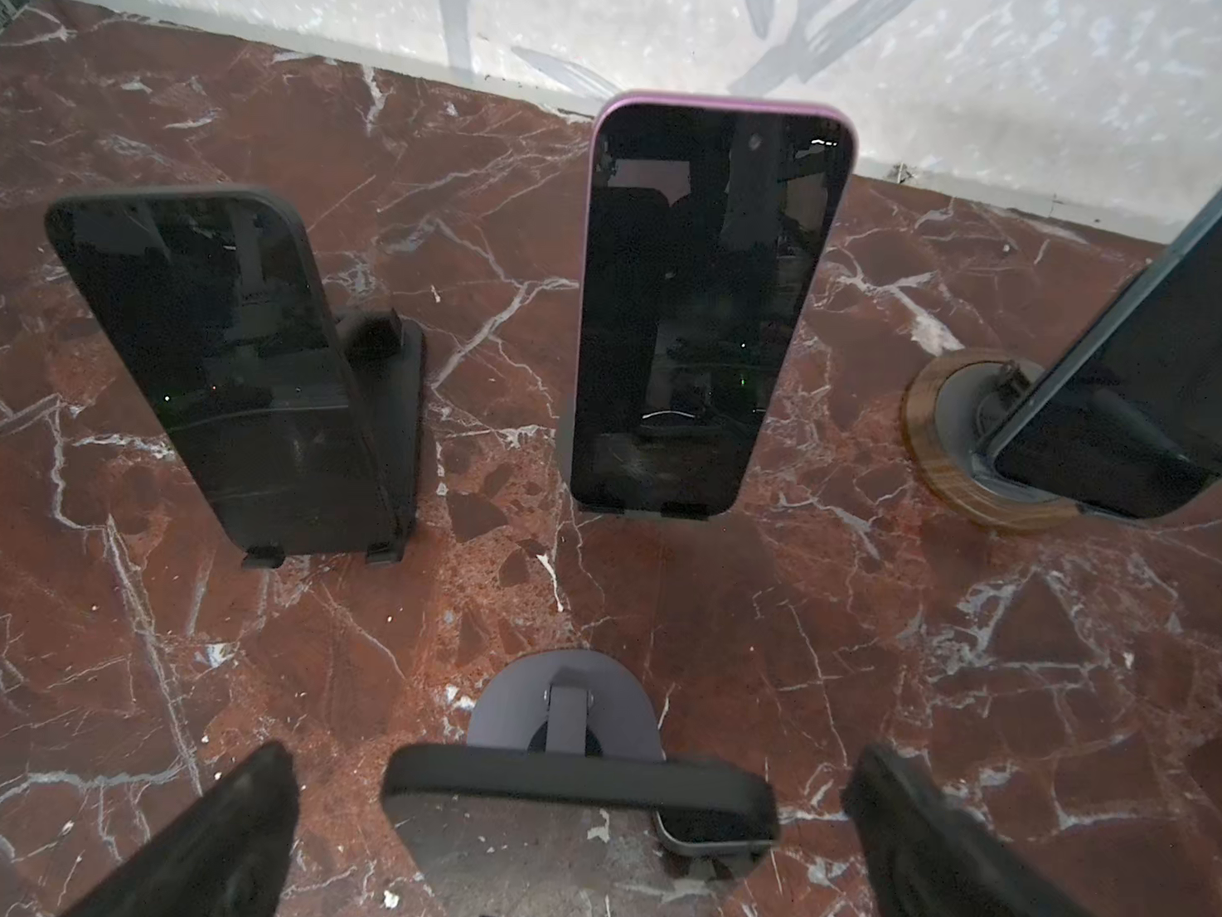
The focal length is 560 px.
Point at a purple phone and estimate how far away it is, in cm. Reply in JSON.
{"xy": [704, 293], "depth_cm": 17.5}
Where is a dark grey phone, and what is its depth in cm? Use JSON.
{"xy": [579, 797], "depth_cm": 9.3}
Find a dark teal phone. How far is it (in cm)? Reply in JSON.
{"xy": [1211, 310], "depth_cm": 17.5}
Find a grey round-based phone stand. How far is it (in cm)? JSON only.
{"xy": [561, 705], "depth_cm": 23.4}
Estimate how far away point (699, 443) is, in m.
0.214
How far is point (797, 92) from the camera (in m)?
0.365
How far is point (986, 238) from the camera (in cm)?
33.5
